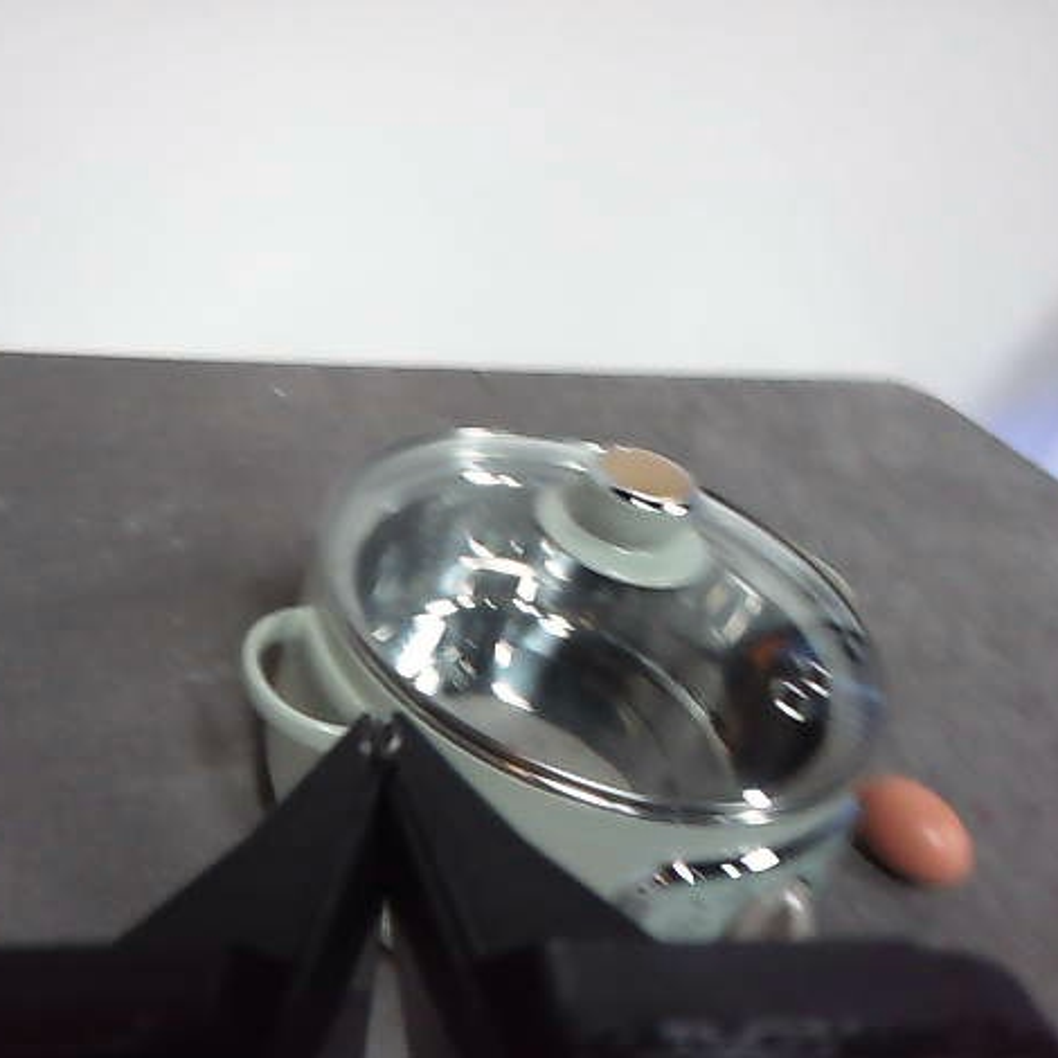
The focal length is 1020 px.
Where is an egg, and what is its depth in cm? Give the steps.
Position in the image: (917, 829)
Opposite edges: (881, 866), (945, 802)
Size in pixels = sqrt((945 - 881)**2 + (866 - 802)**2) = 91 px
Real size ~ 4.5 cm
Depth = focal length * real size / size in pixels = 1020 * 4.5 / 91 = 50.4 cm
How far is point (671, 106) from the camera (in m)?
0.839
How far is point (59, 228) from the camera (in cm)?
72.3
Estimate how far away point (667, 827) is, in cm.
32.9
